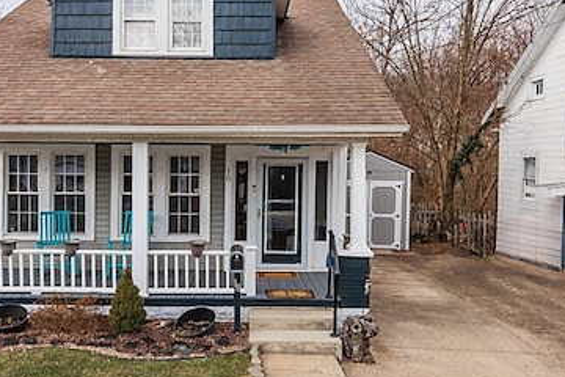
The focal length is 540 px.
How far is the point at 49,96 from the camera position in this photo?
8.29m

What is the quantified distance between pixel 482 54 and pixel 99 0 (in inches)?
630

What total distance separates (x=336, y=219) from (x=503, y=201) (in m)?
10.4

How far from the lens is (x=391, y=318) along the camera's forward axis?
9523 mm

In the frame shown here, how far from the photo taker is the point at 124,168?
32.3 feet

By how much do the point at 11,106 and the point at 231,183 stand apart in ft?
13.3

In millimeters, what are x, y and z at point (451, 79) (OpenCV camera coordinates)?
(5805, -3801, 20129)

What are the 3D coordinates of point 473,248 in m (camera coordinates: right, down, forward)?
(5.83, 1.90, 17.75)

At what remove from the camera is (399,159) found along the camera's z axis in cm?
2545

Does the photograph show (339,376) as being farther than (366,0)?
No

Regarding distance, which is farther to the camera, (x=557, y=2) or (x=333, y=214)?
(x=557, y=2)

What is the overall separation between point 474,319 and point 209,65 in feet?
20.9

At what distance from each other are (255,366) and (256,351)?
57 cm

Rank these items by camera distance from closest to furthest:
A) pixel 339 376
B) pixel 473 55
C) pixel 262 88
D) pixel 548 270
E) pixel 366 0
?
pixel 339 376
pixel 262 88
pixel 548 270
pixel 473 55
pixel 366 0

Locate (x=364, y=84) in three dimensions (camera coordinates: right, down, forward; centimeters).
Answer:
(131, -170, 922)

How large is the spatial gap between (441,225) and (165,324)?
529 inches

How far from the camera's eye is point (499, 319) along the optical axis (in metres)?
9.87

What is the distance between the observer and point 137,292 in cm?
737

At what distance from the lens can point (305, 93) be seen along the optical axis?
29.0ft

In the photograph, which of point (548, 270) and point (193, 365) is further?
point (548, 270)

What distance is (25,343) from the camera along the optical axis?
669cm

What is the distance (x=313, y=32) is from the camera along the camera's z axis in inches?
445

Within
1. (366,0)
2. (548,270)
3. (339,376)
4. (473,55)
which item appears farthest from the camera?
(366,0)
